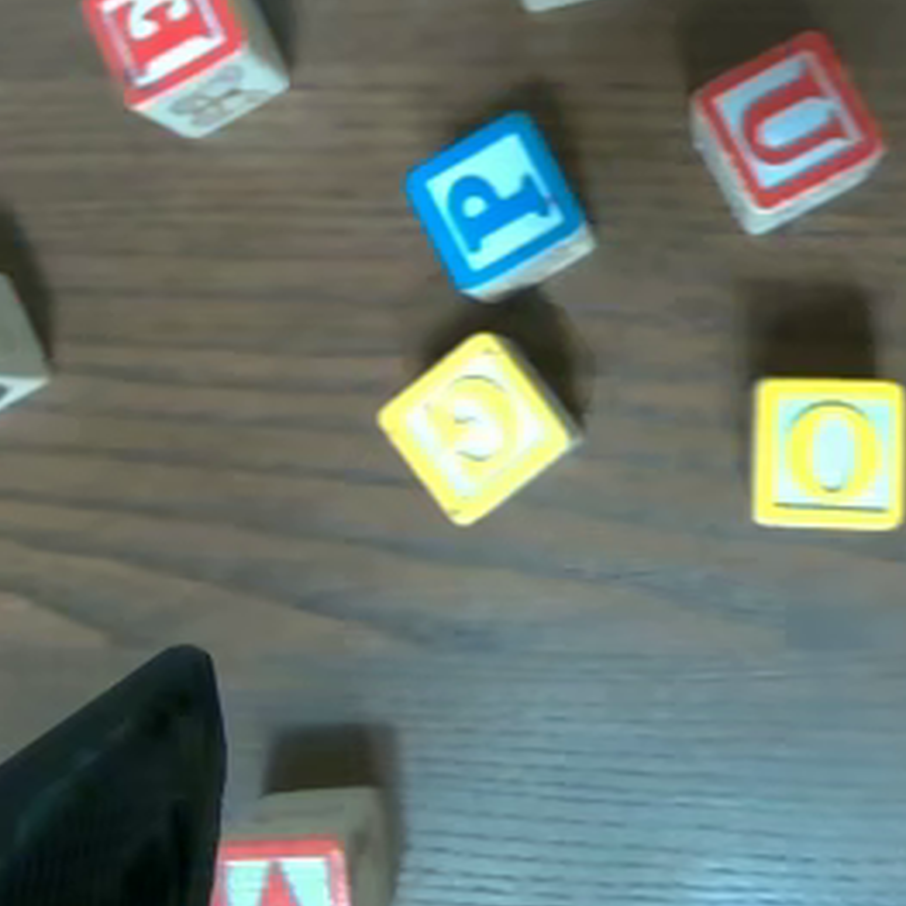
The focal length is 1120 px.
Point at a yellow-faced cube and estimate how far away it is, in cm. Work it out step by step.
Position in the image: (828, 473)
Opposite edges: (756, 454), (904, 454)
Size in pixels = 904 - 756 = 148 px
Actual size ≈ 2.9 cm
Depth = focal length · actual size / size in pixels = 1120 · 2.9 / 148 = 21.9 cm
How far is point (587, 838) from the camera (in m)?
0.255
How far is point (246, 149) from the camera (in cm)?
27.6
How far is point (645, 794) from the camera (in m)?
0.255
